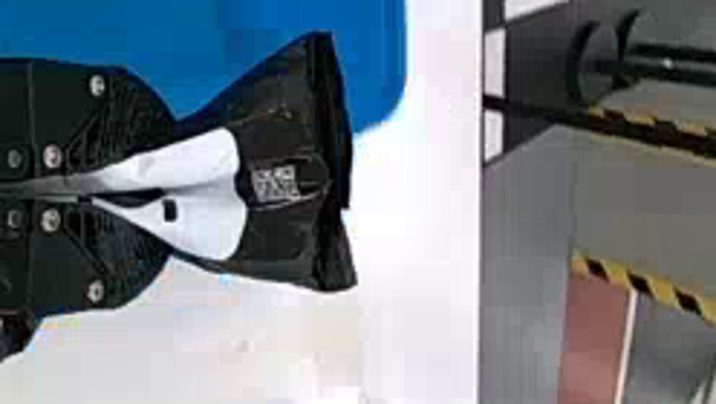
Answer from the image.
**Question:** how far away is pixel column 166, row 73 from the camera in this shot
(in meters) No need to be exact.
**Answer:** 0.3 meters

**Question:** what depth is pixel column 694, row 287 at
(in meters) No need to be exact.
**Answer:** 2.4 meters

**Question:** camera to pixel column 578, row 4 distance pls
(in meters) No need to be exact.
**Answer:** 2.2 meters

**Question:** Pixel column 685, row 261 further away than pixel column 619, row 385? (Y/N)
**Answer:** N

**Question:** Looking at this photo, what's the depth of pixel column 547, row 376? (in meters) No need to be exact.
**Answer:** 2.9 meters

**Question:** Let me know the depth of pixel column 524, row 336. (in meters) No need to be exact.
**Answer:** 2.6 meters

